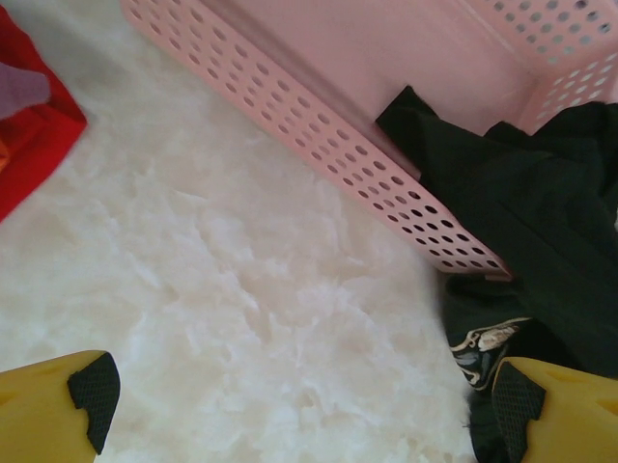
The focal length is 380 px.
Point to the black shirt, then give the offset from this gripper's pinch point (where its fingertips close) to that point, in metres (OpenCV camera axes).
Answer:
(541,212), offset (0.138, -0.047, 0.125)

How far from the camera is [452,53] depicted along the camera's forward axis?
13.66 inches

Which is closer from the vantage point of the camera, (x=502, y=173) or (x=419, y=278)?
(x=502, y=173)

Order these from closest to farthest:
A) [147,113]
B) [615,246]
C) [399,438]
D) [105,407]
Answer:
[105,407] → [615,246] → [147,113] → [399,438]

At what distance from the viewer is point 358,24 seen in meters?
0.32

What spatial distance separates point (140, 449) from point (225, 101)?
0.24 meters

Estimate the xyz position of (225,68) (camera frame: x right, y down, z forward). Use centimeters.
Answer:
(-4.8, -10.3, 23.3)

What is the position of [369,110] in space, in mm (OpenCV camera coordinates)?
(55, -102, 312)

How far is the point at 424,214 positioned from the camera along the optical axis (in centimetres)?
25.1

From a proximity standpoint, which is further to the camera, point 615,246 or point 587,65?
point 587,65

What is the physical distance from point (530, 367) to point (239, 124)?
24.4cm

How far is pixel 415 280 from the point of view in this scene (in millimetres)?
311

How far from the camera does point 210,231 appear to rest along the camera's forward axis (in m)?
0.26

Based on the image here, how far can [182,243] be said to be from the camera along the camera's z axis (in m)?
0.26

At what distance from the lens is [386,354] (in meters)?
0.29

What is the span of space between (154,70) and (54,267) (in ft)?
0.48

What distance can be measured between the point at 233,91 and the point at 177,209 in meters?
0.09

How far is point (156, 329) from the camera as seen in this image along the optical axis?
0.24 m
